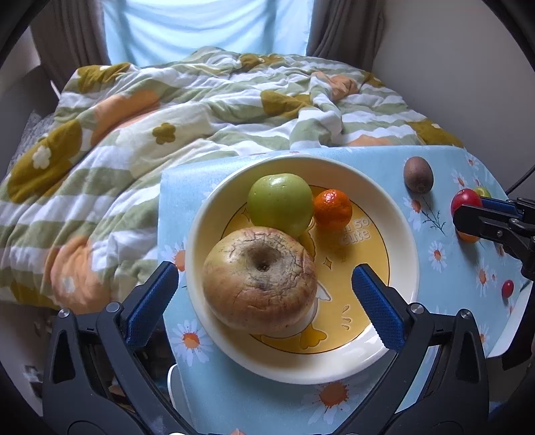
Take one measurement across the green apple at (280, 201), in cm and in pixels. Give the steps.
True span ≈ 5.3 cm
Endpoints: (249, 192), (313, 211)
Span in pixels = √((313 − 249)² + (211 − 192)²) = 67 px
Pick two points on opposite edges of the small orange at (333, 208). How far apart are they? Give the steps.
True span ≈ 3.6 cm
Endpoints: (333, 189), (333, 230)
Span in pixels = 230 − 189 = 41 px
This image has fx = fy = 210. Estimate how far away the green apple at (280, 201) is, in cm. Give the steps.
Distance = focal length × true span ÷ span in pixels = 210 × 5.3 ÷ 67 = 16.6 cm
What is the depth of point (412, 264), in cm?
14.9
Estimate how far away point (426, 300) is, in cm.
15.8
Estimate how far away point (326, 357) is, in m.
0.123
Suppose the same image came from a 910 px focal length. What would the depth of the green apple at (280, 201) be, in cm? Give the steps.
Distance = focal length × true span ÷ span in pixels = 910 × 5.3 ÷ 67 = 72.0 cm
